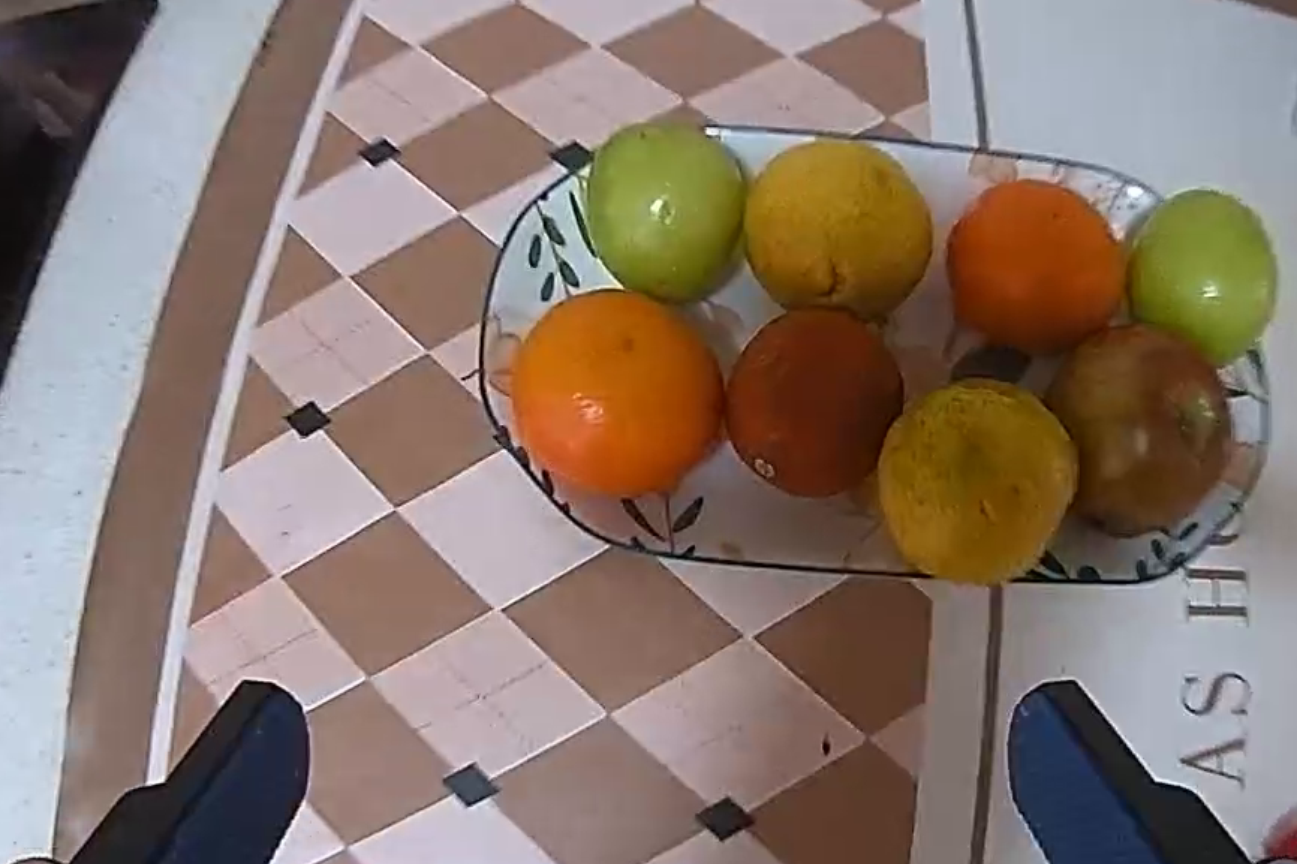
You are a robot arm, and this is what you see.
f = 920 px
Prompt: Does the big orange near (617,393) come in narrower than 35 mm? Reply YES or NO.
Response: NO

Prompt: To put the lemon-yellow fruit near (975,467) where the green apple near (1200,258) is, should it go right or left in the photo?
Response: right

Prompt: To place the green apple at the big orange near (617,393), would a person move it down or up in the picture?
Response: down

Prompt: Which way must the big orange near (617,393) move to reach the green apple, left or right?
Response: right

Prompt: To be placed on the lemon-yellow fruit near (975,467), does the green apple have to go down or up in the frame?
Response: down

